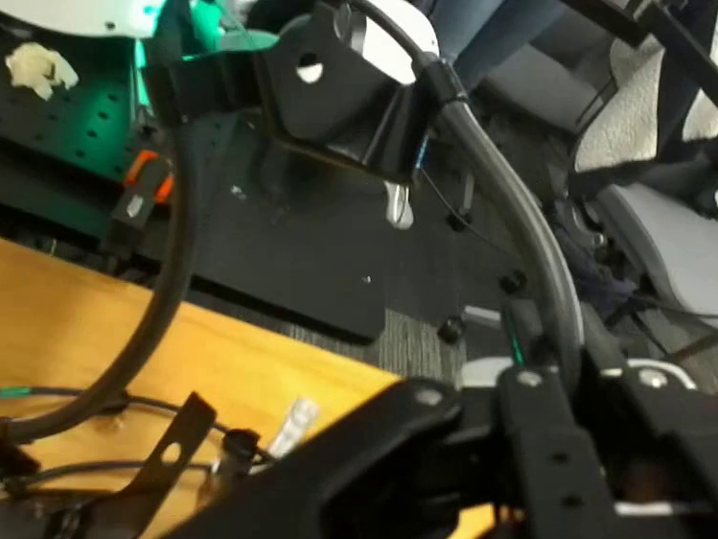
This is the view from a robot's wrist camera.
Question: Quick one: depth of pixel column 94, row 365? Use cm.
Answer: 40.1cm

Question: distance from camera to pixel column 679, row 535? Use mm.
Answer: 86mm

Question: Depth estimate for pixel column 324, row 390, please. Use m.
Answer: 0.458m

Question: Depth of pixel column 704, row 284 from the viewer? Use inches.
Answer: 52.8in

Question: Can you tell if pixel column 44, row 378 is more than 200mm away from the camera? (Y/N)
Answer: Y

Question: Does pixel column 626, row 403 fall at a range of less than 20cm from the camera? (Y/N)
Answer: Y

